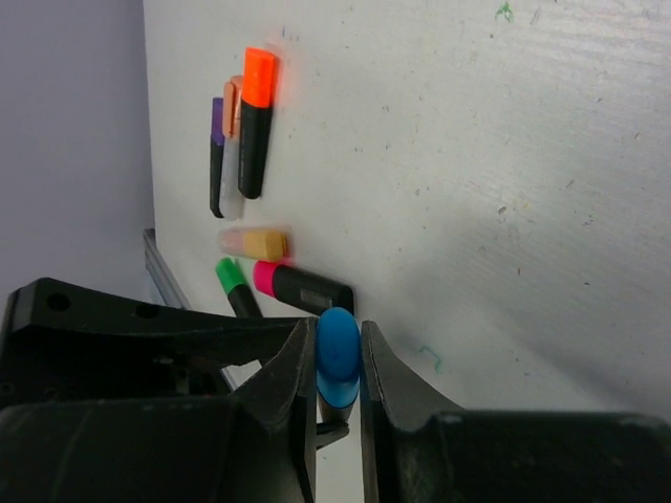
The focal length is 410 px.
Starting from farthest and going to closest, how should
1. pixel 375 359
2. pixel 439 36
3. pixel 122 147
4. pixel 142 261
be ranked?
pixel 142 261
pixel 122 147
pixel 439 36
pixel 375 359

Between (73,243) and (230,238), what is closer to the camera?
(230,238)

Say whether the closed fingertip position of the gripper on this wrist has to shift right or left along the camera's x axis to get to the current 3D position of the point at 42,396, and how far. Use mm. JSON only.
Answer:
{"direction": "left", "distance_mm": 110}

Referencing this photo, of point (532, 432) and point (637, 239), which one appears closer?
point (532, 432)

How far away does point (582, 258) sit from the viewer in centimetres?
13.6

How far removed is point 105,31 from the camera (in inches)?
20.51

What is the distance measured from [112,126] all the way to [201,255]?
0.884 ft

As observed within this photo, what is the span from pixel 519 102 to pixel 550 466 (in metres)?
0.142

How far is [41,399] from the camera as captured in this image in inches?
5.88

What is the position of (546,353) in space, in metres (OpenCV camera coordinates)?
(0.075, 0.035, 0.152)

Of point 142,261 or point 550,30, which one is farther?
point 142,261

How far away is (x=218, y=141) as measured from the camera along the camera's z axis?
337mm

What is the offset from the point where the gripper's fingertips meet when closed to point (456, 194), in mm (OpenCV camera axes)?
(49, -45, 23)

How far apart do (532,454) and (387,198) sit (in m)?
0.182

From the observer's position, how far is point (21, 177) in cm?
54.8

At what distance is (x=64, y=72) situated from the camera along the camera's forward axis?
1.700ft

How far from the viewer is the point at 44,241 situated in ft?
1.984

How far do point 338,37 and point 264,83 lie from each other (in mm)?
72

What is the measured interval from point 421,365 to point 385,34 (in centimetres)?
16.0

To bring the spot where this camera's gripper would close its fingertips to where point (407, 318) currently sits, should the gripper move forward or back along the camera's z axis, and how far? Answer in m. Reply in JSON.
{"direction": "forward", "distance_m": 0.061}

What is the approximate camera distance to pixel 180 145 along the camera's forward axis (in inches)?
18.30

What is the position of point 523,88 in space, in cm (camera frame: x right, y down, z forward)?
(6.2, -5.9, 14.2)

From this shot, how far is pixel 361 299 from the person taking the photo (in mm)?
239

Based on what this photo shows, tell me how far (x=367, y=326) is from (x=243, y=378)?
0.334 meters

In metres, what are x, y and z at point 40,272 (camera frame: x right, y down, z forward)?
(-0.464, 0.023, 0.623)

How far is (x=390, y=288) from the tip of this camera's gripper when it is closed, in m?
0.072

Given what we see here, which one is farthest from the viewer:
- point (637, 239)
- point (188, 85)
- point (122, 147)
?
point (122, 147)
